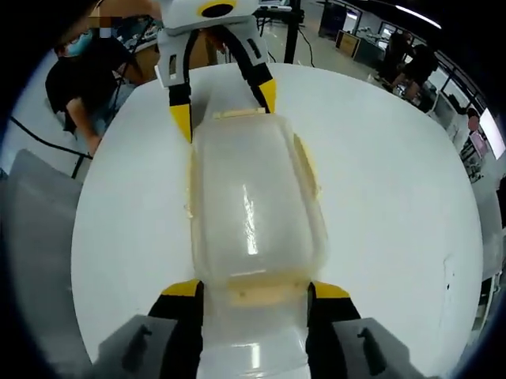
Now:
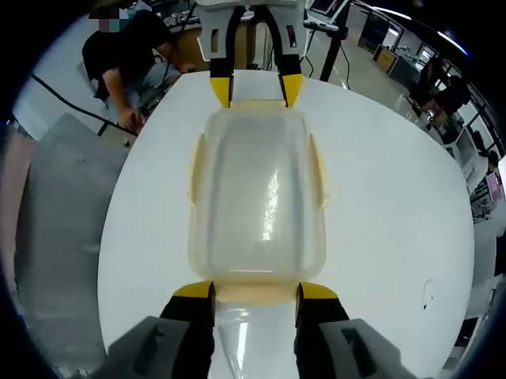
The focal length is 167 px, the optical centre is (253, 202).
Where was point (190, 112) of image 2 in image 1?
[138, 123]
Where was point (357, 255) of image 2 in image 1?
[367, 256]
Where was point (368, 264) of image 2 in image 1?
[382, 262]
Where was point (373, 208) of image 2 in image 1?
[373, 190]
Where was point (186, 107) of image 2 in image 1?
[135, 119]
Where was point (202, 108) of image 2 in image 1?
[149, 116]
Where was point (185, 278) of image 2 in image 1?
hidden
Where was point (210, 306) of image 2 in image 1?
on the gripper
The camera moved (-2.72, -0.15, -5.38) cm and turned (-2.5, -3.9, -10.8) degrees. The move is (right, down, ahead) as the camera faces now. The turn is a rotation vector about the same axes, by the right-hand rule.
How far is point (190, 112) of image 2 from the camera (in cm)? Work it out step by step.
Same point in image 1: (138, 123)
Lens distortion: too large to triangulate
Depth by eye ≈ 24.9 cm
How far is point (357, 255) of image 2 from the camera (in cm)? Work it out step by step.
Same point in image 1: (367, 256)
Lens distortion: too large to triangulate
Depth by eye ≈ 17.7 cm
